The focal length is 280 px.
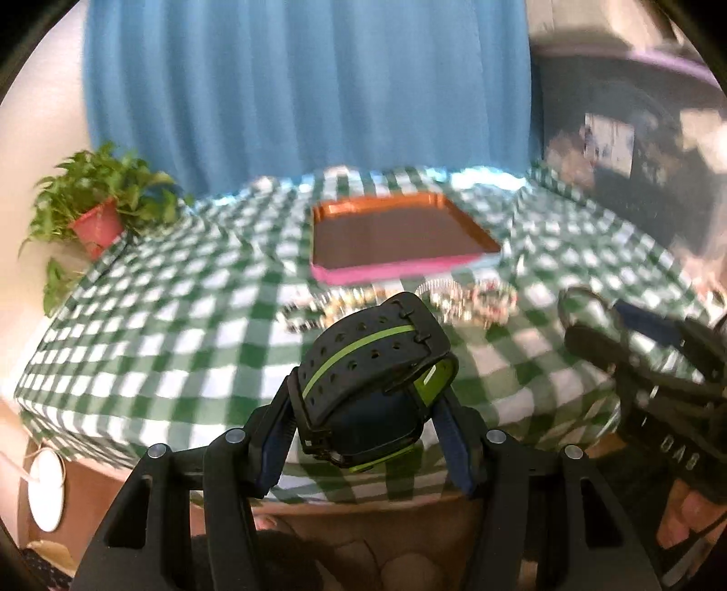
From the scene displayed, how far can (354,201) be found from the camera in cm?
49.6

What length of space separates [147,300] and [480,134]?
77.8 cm

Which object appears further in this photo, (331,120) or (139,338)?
(331,120)

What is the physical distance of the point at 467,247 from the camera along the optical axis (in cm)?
36.6

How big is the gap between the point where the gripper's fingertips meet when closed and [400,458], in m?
0.090

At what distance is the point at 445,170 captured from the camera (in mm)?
628

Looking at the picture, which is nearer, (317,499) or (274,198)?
(317,499)

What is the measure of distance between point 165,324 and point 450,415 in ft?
1.099

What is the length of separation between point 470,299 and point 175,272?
1.400 ft

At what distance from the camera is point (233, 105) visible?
0.501 meters

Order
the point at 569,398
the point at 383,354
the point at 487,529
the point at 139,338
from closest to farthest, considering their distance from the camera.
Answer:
the point at 487,529 → the point at 383,354 → the point at 569,398 → the point at 139,338

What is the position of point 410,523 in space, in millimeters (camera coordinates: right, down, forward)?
(106, 494, 491)

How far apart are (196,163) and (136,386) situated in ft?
2.013

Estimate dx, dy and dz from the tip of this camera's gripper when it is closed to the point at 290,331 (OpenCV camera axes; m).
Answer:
(-0.071, -0.012, 0.130)

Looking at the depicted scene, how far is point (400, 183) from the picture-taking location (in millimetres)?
592

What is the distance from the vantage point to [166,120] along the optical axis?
0.443 m

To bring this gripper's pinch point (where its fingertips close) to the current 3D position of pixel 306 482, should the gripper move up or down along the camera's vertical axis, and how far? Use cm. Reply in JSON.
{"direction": "down", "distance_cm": 10.6}

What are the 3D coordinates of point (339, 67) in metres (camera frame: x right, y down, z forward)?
(-0.061, -0.572, 0.482)

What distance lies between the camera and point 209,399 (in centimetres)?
20.1

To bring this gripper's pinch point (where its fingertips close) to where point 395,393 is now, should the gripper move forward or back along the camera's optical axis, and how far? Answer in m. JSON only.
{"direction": "back", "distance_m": 0.035}

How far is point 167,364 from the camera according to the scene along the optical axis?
9.11 inches

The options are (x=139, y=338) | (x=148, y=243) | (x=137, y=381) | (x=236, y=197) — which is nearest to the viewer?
(x=137, y=381)

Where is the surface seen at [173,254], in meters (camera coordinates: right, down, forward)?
(-0.355, -0.099, 0.426)

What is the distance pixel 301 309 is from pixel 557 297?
0.953 feet

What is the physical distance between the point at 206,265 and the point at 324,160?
0.444 metres

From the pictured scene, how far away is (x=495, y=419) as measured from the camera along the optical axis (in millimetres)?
176

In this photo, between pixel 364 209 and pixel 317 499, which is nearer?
pixel 317 499
